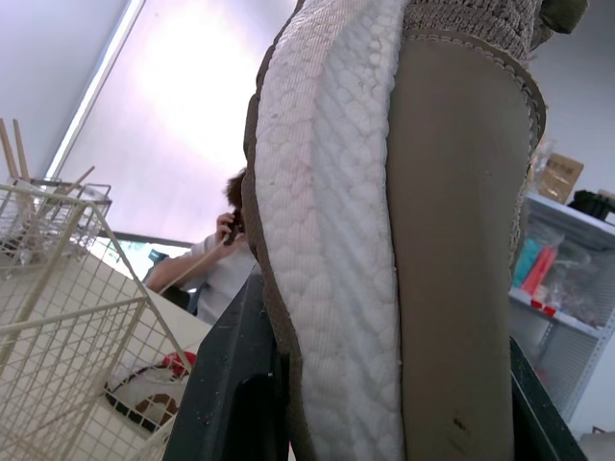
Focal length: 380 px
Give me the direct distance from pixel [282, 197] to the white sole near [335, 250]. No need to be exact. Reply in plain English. About 13 mm apart.
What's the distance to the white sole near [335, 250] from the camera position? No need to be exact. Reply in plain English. About 61 mm.
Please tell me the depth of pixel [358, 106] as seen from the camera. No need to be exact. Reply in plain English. Maybe 67 mm.
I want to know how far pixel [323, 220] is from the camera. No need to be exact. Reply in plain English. Around 62 mm.
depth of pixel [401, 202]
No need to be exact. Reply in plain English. Maybe 64 mm.
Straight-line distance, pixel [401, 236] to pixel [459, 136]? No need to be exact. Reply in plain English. Approximately 22 mm.
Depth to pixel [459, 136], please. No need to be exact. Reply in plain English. That's 67 mm.
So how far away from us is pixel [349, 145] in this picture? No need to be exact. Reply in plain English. Roughly 65 mm from the viewpoint.
